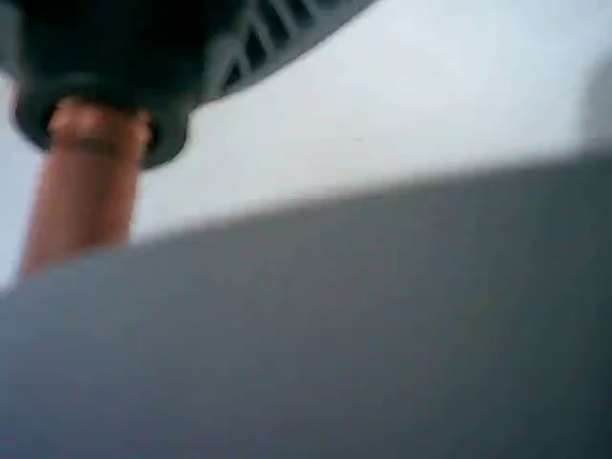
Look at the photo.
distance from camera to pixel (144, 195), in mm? About 297 millimetres.
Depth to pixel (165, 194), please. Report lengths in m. Somewhere near 0.297 metres.
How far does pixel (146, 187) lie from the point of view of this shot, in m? Looks like 0.302 metres.
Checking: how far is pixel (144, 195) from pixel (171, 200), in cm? About 2.0 centimetres apart.
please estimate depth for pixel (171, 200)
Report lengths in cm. Roughly 29.3 centimetres from the viewpoint.
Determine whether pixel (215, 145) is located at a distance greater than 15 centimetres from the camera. Yes.
